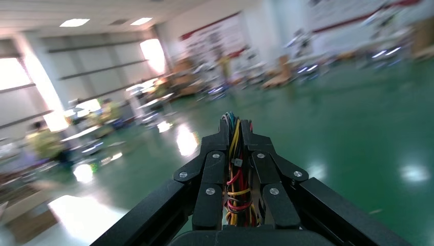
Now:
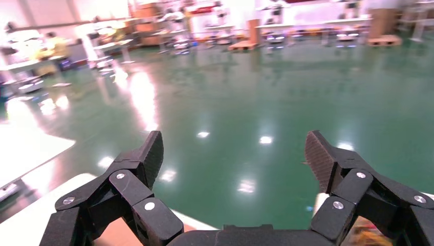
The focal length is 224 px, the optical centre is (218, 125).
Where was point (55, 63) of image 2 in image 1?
[111, 125]
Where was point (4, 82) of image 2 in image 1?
[71, 148]
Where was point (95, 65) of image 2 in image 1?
[143, 121]
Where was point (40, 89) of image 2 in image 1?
[100, 150]
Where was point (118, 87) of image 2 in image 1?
[164, 138]
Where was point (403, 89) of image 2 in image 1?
out of view
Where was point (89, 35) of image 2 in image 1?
[136, 96]
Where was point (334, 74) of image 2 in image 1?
[380, 97]
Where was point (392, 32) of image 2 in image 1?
out of view
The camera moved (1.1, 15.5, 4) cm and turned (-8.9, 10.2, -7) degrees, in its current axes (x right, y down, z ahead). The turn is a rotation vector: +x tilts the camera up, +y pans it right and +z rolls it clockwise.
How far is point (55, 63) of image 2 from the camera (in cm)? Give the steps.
Same point in image 1: (111, 125)
Lens distortion: small
With the camera's turn undone = (111, 125) rotated by (8.9, -10.2, 7) degrees = (58, 70)
Shift in y = 70 - 63 = 7 px, too small to triangulate
Depth ≈ 590.4 cm
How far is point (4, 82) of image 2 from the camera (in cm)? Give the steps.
Same point in image 1: (71, 148)
Lens distortion: small
With the camera's turn undone = (71, 148) rotated by (8.9, -10.2, 7) degrees = (5, 90)
Shift in y = 90 - 82 = 8 px, too small to triangulate
Depth ≈ 450.6 cm
